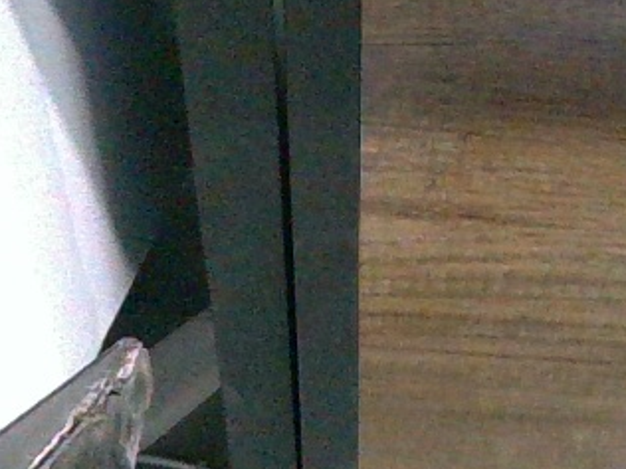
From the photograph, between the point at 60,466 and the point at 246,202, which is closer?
the point at 60,466

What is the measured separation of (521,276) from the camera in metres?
0.31

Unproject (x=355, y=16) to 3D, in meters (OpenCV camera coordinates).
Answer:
(0.014, -0.071, 0.254)

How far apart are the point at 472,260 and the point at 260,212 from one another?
0.280ft

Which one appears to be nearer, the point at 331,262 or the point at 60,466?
the point at 60,466

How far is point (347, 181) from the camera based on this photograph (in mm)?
292

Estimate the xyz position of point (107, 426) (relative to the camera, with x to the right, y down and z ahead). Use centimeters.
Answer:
(-2.2, 2.1, 9.0)

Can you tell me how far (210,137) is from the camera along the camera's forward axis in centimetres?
28.1

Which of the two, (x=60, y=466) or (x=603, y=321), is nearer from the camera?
(x=60, y=466)

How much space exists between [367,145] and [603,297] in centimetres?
11.9

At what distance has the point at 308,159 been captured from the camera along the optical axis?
11.29 inches

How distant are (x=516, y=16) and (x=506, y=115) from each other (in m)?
0.04

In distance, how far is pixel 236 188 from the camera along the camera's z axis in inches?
11.61

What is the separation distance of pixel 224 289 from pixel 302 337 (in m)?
0.04

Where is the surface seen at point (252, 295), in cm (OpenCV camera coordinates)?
(-2.4, 2.5, 32.7)

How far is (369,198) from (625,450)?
0.19 meters

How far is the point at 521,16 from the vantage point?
251mm

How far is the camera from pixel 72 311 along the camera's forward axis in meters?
0.35

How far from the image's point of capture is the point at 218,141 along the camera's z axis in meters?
0.28

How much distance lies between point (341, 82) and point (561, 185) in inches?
3.58

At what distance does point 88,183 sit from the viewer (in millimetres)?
347
